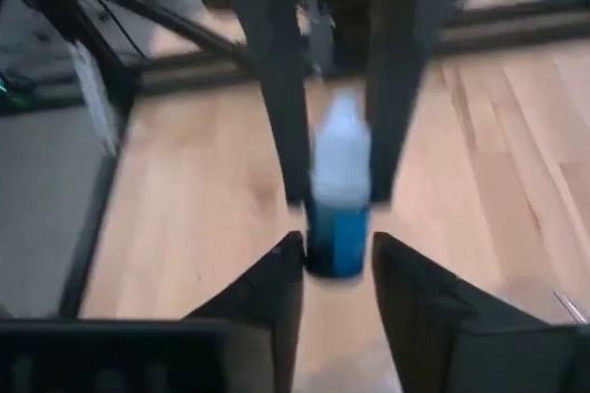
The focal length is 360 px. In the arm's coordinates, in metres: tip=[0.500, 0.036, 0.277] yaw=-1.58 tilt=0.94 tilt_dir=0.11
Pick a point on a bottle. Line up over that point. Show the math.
Bottle: pixel (340, 176)
Spot straight below the gripper: (336, 256)
Gap right in the image ≈ 0.004 m
Gap up in the image ≈ 0.007 m
Image right, in the arm's axes = (cos(yaw), sin(yaw)) = (cos(-1.58), sin(-1.58)) = (-0.009, -1.000)
Image up, in the arm's axes = (-sin(yaw), cos(yaw)) = (1.000, -0.009)
Move = gap right · image right + gap up · image up = 0.004 · (-0.009, -1.000) + 0.007 · (1.000, -0.009) = (0.007, -0.004) m
Goal = tip + move = (0.500, 0.036) + (0.007, -0.004) = (0.507, 0.032) m
Distance to move = √(0.007² + (-0.004)²) = 0.008 m
Lined up to begin with (within 0.02 m)? 0.008 < 0.02, so yes
